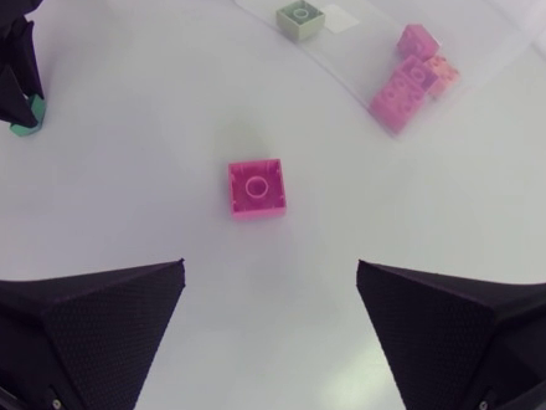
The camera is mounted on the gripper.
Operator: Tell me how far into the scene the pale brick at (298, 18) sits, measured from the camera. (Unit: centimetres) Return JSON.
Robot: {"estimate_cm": 20.5}
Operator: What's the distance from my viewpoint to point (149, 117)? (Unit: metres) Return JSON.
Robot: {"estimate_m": 0.201}
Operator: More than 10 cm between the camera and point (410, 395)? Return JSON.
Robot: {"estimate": false}
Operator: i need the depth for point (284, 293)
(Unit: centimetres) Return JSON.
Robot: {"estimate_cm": 17.1}
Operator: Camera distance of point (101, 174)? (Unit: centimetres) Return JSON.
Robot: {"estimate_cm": 18.7}
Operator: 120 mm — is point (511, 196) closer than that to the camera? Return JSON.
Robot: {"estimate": false}
